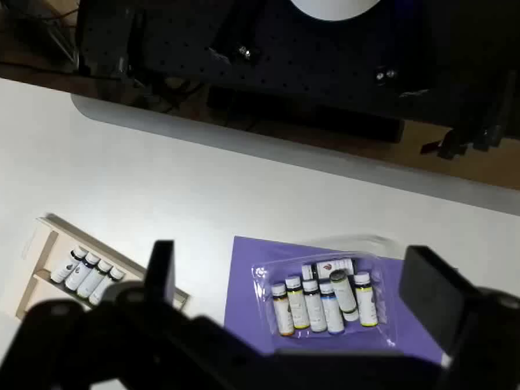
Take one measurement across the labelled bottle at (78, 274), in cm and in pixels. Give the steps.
Actual span ≈ 7.6 cm
Edges: (67, 288), (95, 254)
Apparent span = √((95 - 67)² + (288 - 254)²) = 44 px
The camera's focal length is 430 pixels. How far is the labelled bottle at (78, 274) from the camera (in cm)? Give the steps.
Distance from the camera = focal length × actual span / apparent span = 430 × 7.6 / 44 = 74.3 cm
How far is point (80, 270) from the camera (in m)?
0.702
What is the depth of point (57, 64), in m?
1.616
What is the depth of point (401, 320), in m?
0.634
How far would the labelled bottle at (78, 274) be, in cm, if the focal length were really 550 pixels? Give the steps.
Distance from the camera = focal length × actual span / apparent span = 550 × 7.6 / 44 = 95.0 cm
